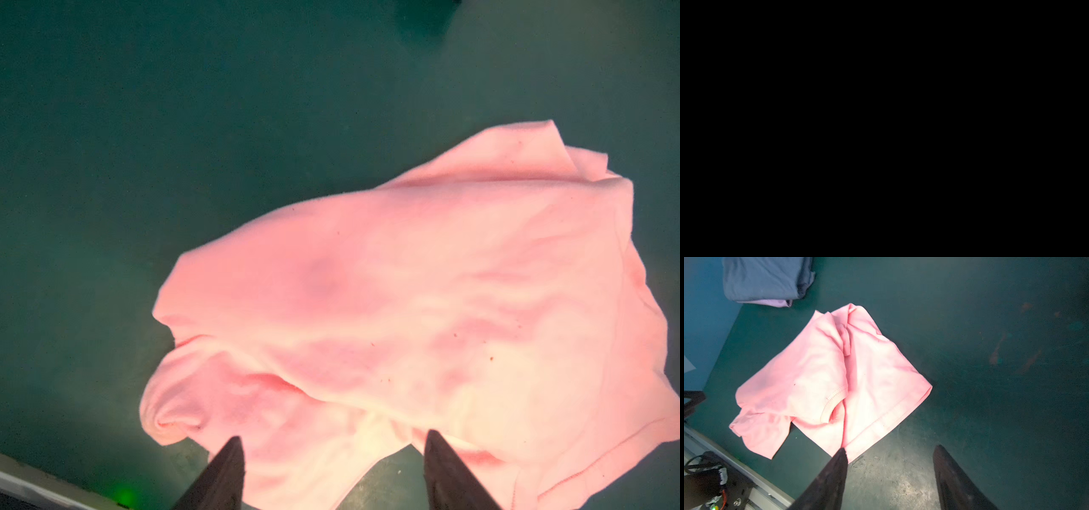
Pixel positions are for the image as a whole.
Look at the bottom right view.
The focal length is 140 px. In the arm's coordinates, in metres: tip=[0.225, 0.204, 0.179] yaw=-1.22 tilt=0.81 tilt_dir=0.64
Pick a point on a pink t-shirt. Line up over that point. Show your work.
Pink t-shirt: at (826, 379)
Going straight down, the gripper lands at: (913, 438)
Offset right in the picture ≈ -0.154 m
Offset up in the picture ≈ 0.100 m
Picture right, in the arm's axes = (cos(yaw), sin(yaw)) = (cos(-1.22), sin(-1.22)) = (0.344, -0.939)
Picture up, in the arm's axes = (-sin(yaw), cos(yaw)) = (0.939, 0.344)
Move = offset right · picture right + offset up · picture up = -0.154 · (0.344, -0.939) + 0.100 · (0.939, 0.344) = (0.041, 0.179) m
New position = tip + move = (0.225, 0.204) + (0.041, 0.179) = (0.266, 0.383) m
Distance to move = √(0.041² + 0.179²) = 0.184 m
Lined up before the move (within 0.02 m)? 0.184 ≥ 0.02, so no
